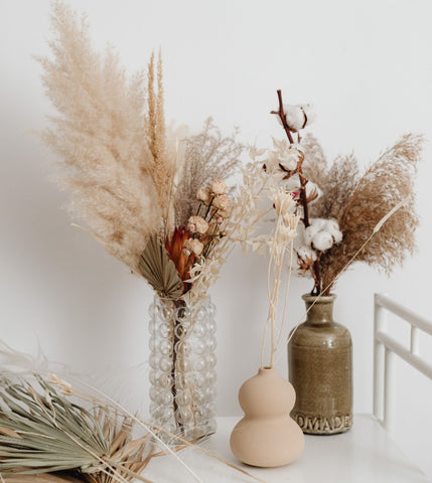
Q: distance between the twisted woody branch @ column 302, row 193 and the peanut shaped vase @ column 267, row 422?
Answer: Looks like 1.1 feet.
How far is the peanut shaped vase @ column 267, row 422 from where the picture was taken?
Answer: 4.6 feet or so.
which one is more distant the glass vase @ column 182, row 367 or the surface at column 429, row 210
Answer: The farther one is the surface at column 429, row 210.
please estimate depth for the surface at column 134, row 204
Answer: I'd estimate 4.7 feet.
Does the twisted woody branch @ column 302, row 193 lie beyond 8 feet of the camera? (Y/N)
Answer: N
Compute the depth difference, the surface at column 13, row 31 minus the surface at column 81, row 88.
Answer: Looks like 0.9 feet.
More than 7.6 feet between the camera and the olive green ceramic bottle vase @ column 321, row 370? (Y/N)
Answer: N
